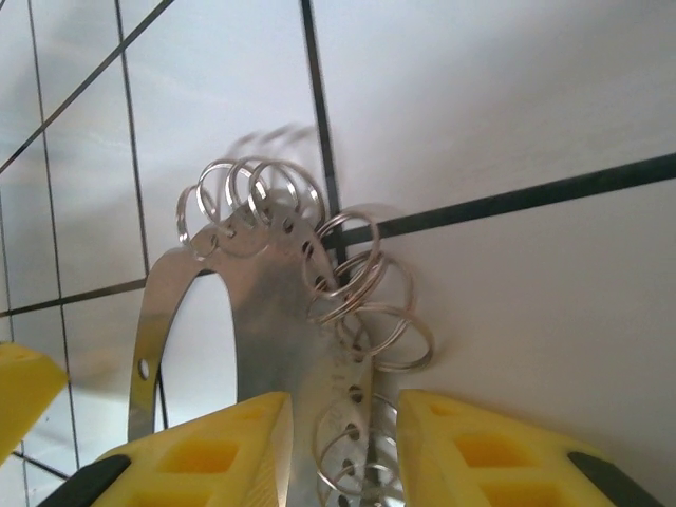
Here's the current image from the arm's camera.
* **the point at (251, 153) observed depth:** 127 millimetres
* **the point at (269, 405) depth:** 81 millimetres
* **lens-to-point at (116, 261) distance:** 186 millimetres
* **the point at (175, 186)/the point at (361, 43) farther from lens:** the point at (175, 186)
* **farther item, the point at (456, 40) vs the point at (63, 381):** the point at (63, 381)
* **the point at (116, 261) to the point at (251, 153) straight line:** 100 millimetres
